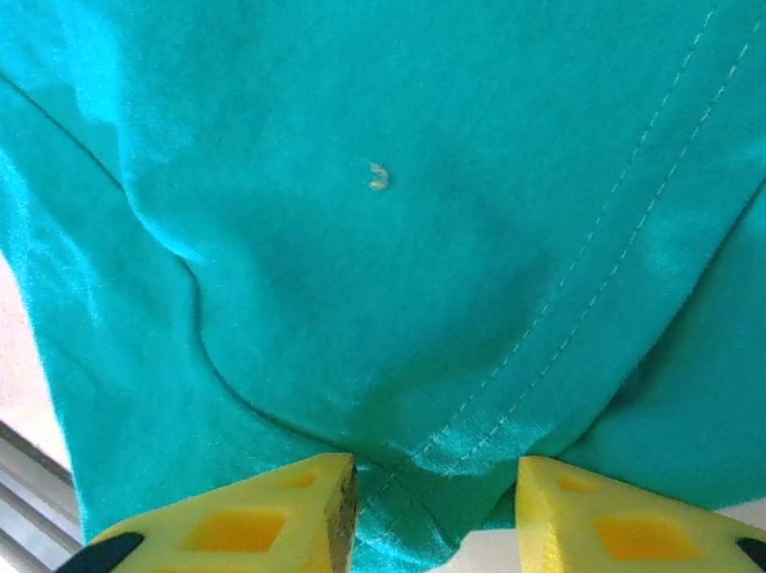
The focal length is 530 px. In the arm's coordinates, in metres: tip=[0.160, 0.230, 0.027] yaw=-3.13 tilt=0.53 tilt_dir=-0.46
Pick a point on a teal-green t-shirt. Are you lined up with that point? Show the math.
Teal-green t-shirt: at (600, 270)
Spot straight below the gripper: (438, 480)
Error right in the image ~ 0.023 m
Error up in the image ~ 0.039 m
Image right, in the arm's axes = (cos(yaw), sin(yaw)) = (cos(-3.13), sin(-3.13)) = (-1.000, -0.012)
Image up, in the arm's axes = (-sin(yaw), cos(yaw)) = (0.012, -1.000)
Move = error right * image right + error up * image up = 0.023 * (-1.000, -0.012) + 0.039 * (0.012, -1.000) = (-0.023, -0.039) m
New position = tip + move = (0.160, 0.230) + (-0.023, -0.039) = (0.137, 0.191) m
Length of the move = sqrt((-0.023)**2 + (-0.039)**2) = 0.045 m
Lined up (within 0.02 m)? 0.045 >= 0.02, so no
